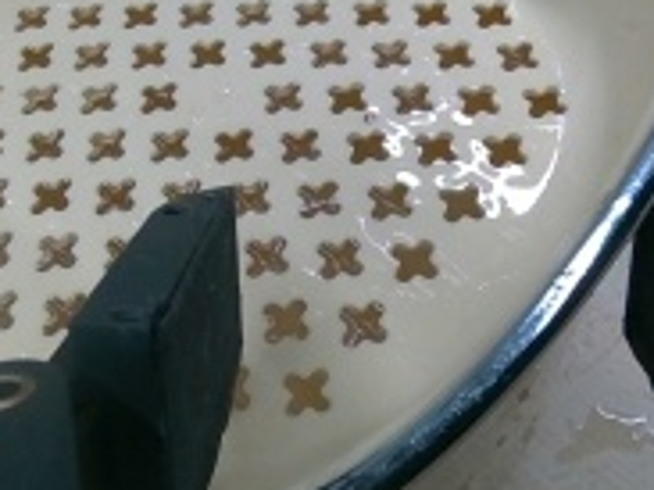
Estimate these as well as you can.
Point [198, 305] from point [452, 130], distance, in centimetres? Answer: 6.8 cm.
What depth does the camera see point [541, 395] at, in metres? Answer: 0.210 m.
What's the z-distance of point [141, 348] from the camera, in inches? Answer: 2.7 in.
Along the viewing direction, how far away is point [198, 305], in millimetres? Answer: 81 mm.
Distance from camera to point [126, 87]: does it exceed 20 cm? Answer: No.
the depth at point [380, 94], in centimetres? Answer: 14.1 cm.
